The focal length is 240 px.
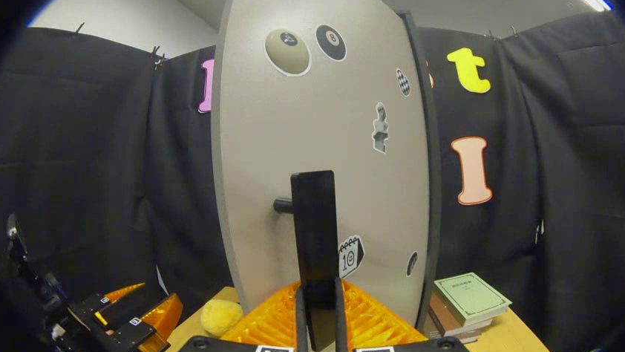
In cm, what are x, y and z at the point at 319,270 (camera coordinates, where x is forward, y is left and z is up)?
(12.2, -0.3, -6.0)

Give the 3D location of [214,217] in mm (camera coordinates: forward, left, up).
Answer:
(817, 364, -174)

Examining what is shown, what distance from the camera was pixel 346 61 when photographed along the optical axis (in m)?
0.191

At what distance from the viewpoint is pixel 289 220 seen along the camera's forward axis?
0.466ft

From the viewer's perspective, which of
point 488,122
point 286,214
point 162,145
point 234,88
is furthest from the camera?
point 162,145

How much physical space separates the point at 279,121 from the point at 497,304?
2.392ft

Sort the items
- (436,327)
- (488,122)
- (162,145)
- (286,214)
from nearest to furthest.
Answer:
(286,214) → (436,327) → (488,122) → (162,145)

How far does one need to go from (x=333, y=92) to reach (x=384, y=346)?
185 mm

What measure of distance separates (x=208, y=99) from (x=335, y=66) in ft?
2.855

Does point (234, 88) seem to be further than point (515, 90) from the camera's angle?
No

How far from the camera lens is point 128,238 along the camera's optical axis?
2.654 ft

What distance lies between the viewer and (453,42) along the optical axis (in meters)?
0.784

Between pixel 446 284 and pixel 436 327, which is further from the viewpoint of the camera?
pixel 446 284

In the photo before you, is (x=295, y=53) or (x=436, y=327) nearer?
(x=295, y=53)

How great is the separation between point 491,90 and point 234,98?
1.084 meters

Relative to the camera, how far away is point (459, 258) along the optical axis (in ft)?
2.465

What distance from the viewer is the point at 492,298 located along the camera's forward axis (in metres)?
0.440

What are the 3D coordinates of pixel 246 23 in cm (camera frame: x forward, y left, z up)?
(11.9, 4.4, 11.2)

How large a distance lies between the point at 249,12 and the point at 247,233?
159mm

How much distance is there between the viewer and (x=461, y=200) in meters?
0.758

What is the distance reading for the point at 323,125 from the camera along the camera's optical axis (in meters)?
0.168

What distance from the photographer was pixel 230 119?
116 millimetres
